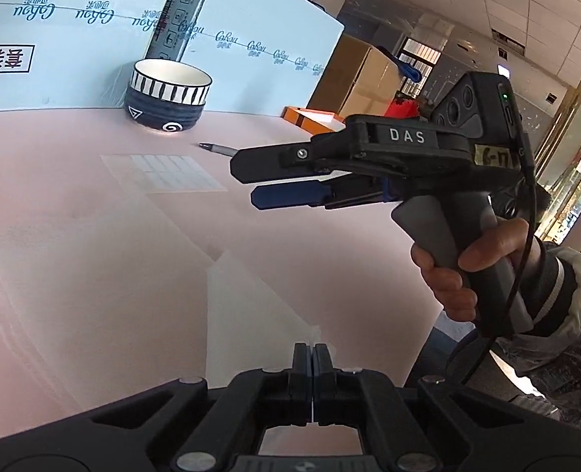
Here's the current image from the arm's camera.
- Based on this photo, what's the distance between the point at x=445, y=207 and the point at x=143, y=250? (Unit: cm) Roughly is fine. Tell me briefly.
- Taking depth into account, the point at x=445, y=207 and the point at x=143, y=250 are 21 cm apart.
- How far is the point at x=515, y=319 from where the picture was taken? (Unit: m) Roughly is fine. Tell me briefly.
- In camera coordinates, the point at x=515, y=319 has a depth of 0.22 m.
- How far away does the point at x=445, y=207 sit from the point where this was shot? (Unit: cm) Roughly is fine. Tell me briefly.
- The distance between the lens and the point at x=445, y=207 is 23 cm.
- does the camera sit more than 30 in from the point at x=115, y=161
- no
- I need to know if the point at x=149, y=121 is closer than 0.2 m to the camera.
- no
